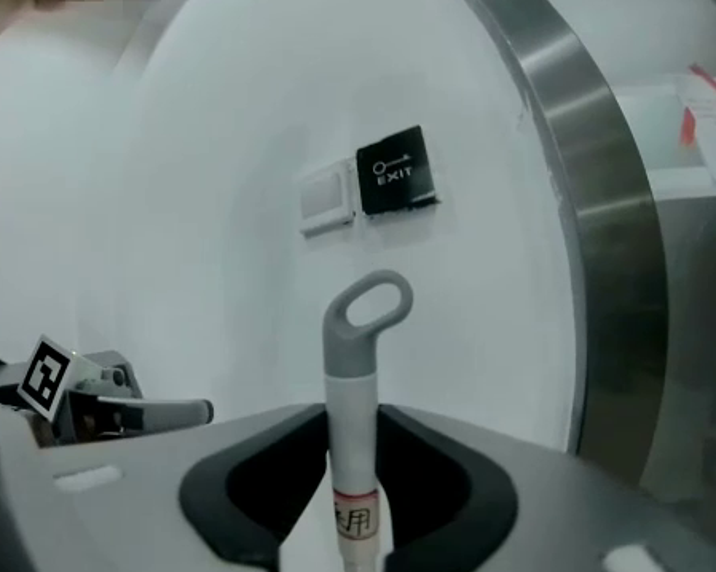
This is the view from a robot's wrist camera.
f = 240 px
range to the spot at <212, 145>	19 in.
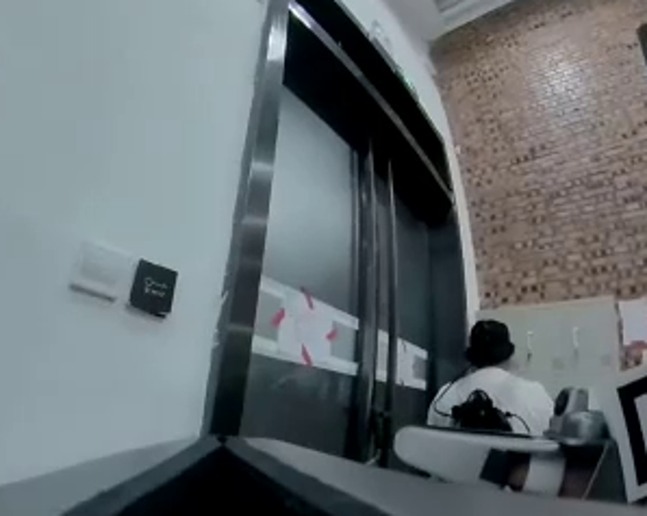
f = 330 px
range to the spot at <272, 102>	36 in.
